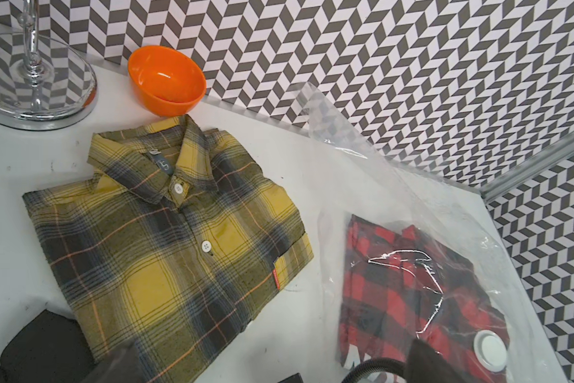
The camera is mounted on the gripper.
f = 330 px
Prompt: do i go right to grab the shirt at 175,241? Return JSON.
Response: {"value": false}

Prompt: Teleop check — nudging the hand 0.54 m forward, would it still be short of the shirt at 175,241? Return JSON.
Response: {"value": false}

